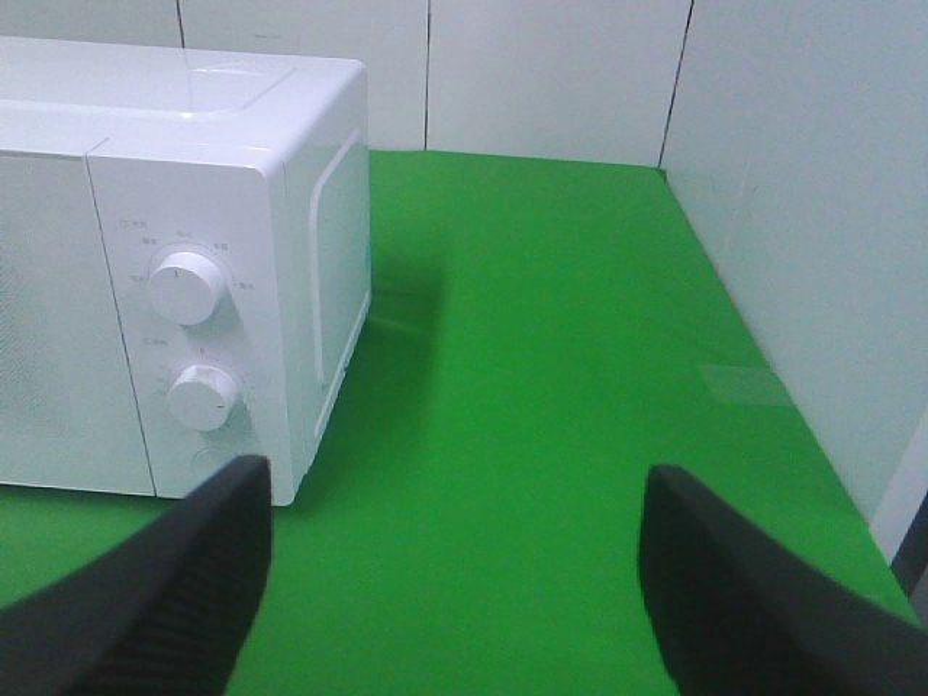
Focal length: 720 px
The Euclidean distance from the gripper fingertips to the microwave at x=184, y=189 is 302 millimetres.
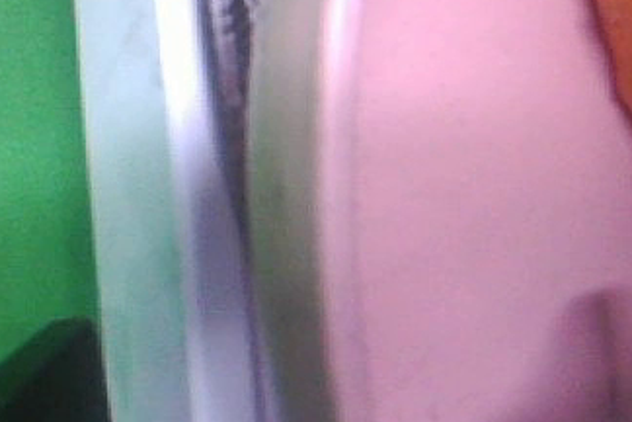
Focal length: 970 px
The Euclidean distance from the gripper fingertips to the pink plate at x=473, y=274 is 19 millimetres.
